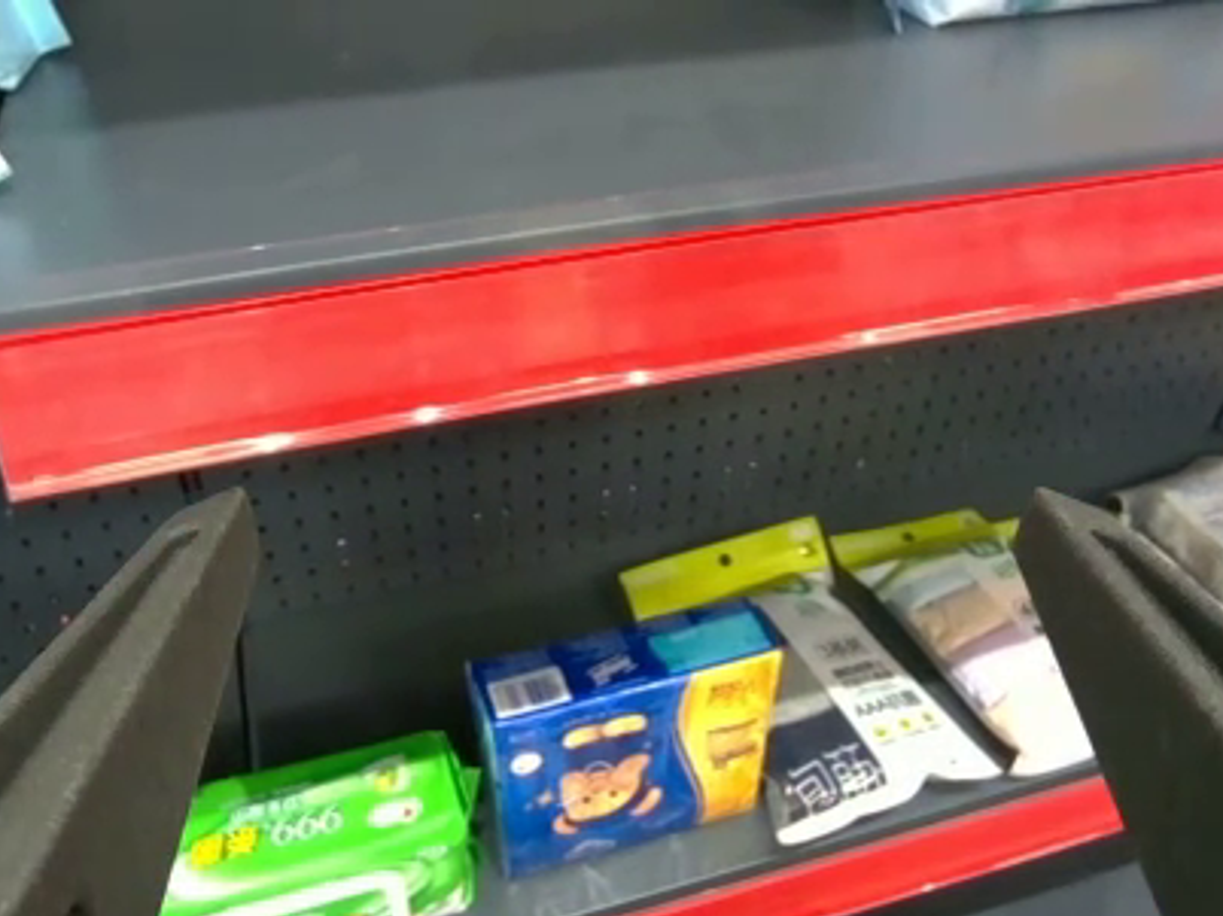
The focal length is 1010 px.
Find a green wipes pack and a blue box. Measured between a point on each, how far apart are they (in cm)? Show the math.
Green wipes pack: pixel (320, 853), depth ≈ 48.8 cm
Blue box: pixel (619, 713), depth ≈ 50.8 cm
Gap in the image plane ≈ 16.0 cm
Depth gap = 50.8 - 48.8 = 2.0 cm
Straight-line distance = sqrt(gap in the image plane^2 + depth gap^2) = sqrt(16.0^2 + 2.0^2) = 16.1 cm
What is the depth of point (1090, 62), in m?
0.378
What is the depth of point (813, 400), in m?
0.700
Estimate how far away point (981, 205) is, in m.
0.295
